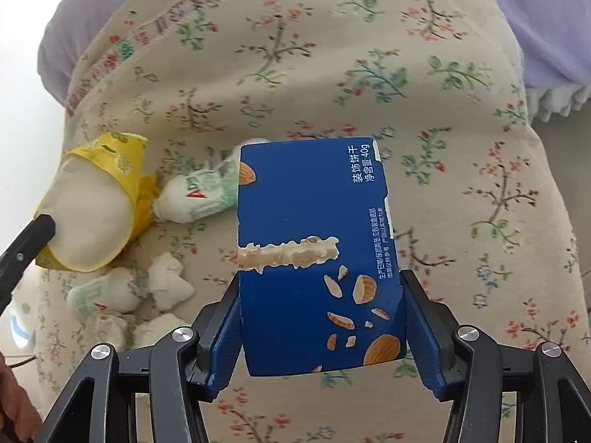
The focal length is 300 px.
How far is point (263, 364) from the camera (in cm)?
9.2
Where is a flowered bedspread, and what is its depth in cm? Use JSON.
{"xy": [338, 19], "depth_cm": 18.8}
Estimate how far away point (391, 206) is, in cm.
20.3
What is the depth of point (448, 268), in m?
0.175
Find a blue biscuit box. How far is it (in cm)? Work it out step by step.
Location: (322, 300)
Edge pixels: (238, 261), (395, 251)
Apparent size = √((395 − 238)² + (261 − 251)²) = 157 px
Real size ≈ 5.7 cm
Depth = focal length × real size ÷ apparent size = 300 × 5.7 ÷ 157 = 10.9 cm
